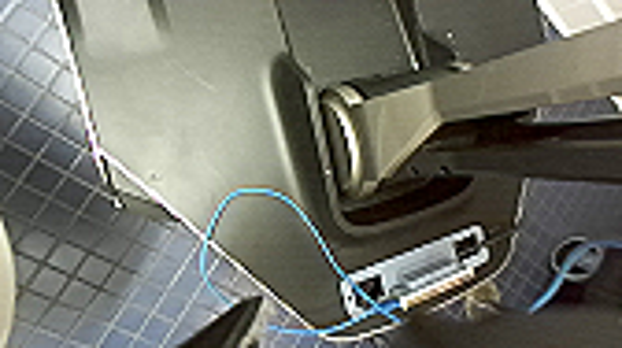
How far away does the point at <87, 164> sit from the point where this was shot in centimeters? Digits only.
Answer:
59
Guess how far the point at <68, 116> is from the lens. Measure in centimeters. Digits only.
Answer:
57
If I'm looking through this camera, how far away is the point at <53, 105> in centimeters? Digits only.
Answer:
56
